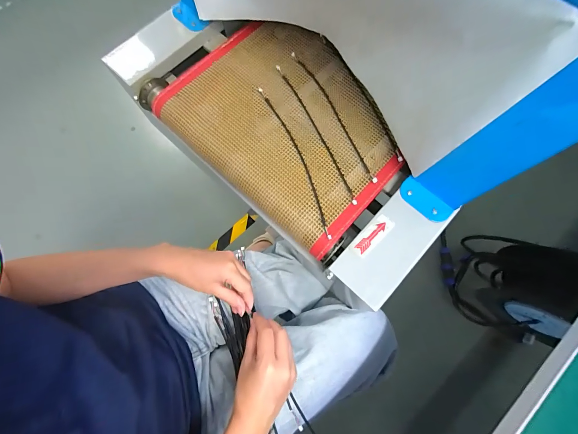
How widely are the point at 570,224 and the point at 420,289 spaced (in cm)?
66.0

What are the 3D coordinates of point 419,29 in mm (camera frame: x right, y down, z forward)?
(137, -197, 293)

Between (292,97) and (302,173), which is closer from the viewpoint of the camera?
(302,173)

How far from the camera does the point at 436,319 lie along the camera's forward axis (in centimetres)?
100.3

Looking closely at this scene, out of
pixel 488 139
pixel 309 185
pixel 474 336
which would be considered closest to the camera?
pixel 488 139

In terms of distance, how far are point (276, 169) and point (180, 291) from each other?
0.824 ft

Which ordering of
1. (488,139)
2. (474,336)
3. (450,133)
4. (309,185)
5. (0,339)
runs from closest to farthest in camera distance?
(0,339)
(488,139)
(450,133)
(309,185)
(474,336)

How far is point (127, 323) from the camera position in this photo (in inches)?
13.46

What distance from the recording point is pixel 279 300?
50.2 cm

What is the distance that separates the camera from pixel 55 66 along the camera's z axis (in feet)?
5.527

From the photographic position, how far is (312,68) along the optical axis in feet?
1.661

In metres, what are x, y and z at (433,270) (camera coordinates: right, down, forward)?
(0.528, 0.197, 1.019)

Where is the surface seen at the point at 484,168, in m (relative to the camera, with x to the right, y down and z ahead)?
(0.218, -0.054, 0.311)

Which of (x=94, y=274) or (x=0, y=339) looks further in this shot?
(x=94, y=274)

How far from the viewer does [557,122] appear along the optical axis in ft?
0.739

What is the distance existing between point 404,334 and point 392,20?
1.026 meters

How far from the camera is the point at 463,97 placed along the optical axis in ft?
0.918

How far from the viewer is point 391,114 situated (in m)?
0.408

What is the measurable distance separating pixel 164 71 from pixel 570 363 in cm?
67.1

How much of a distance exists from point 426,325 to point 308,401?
766 mm

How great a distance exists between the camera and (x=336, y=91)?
1.610ft

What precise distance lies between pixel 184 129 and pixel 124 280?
0.267 meters
